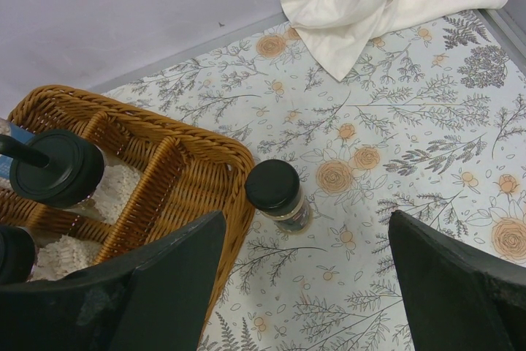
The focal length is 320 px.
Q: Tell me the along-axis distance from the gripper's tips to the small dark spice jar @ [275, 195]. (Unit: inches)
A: Estimated 2.2 in.
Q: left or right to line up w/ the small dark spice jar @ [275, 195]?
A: Easy: left.
